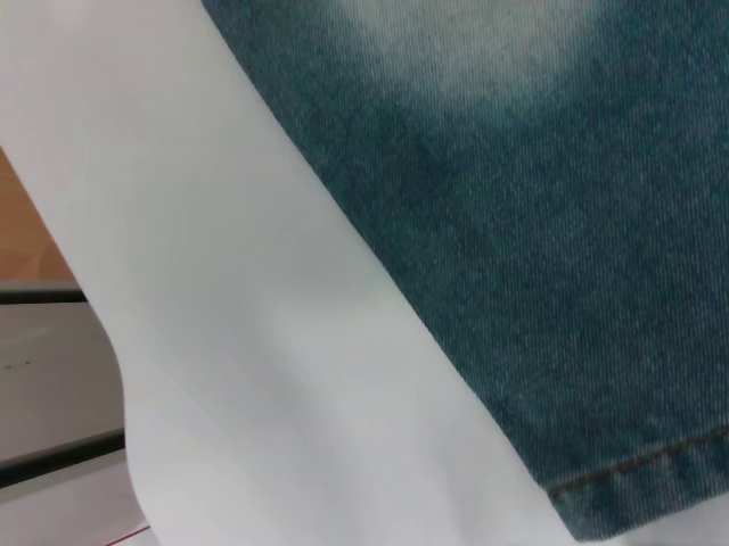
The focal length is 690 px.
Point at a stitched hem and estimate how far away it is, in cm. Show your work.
Position in the image: (606, 503)
Opposite edges: (637, 458), (659, 516)
Apparent span = √((659 − 637)² + (516 − 458)²) = 62 px
Actual span ≈ 1.7 cm
Distance = focal length × actual span ÷ apparent span = 690 × 1.7 ÷ 62 = 18.9 cm
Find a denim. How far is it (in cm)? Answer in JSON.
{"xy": [525, 154], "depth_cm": 21.1}
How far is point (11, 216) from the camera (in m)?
1.278
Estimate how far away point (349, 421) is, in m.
0.229
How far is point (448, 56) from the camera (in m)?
0.219
